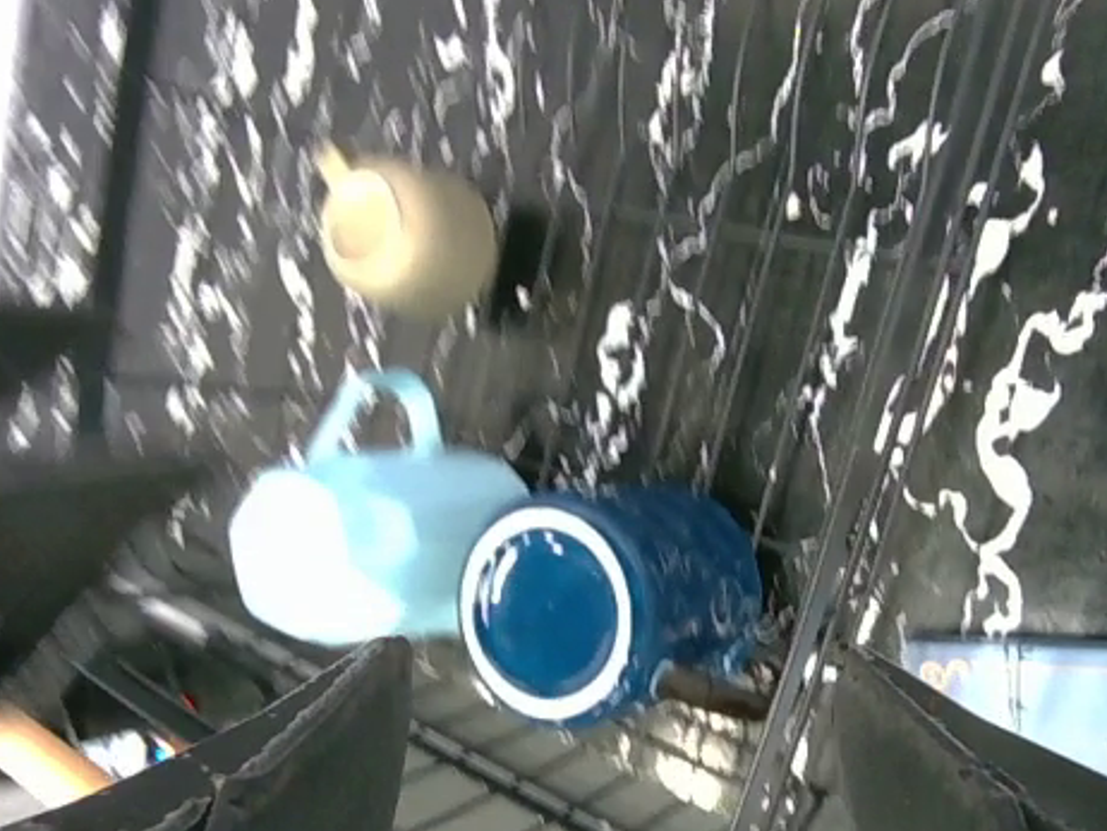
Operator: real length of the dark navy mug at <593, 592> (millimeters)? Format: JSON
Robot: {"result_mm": 116}
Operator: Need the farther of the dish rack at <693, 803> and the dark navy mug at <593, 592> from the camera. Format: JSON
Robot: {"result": "dish rack"}
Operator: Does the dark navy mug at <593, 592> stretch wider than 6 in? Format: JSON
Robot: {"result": false}
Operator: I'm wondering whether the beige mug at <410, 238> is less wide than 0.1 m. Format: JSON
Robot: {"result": true}
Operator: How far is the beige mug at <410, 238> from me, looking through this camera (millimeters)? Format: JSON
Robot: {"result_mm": 384}
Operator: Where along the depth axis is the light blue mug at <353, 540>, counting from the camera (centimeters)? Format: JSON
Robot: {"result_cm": 33.4}
